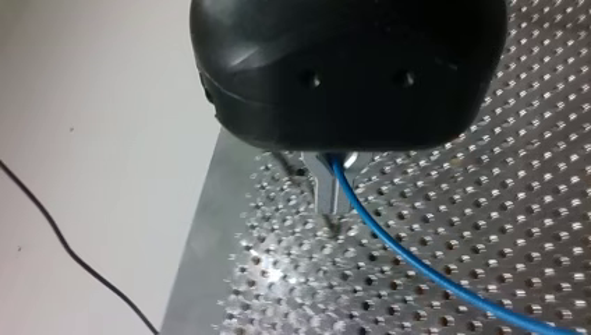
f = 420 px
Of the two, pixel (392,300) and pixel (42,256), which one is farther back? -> pixel (42,256)
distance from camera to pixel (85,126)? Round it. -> I'd estimate 5 ft.
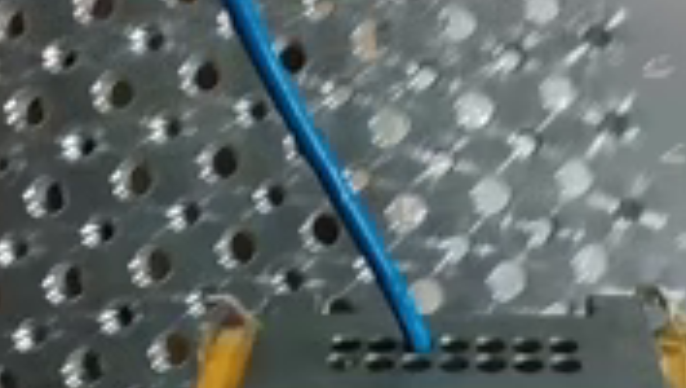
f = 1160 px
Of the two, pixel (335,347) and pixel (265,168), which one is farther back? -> pixel (265,168)
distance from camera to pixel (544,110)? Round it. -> I'd estimate 1 ft.
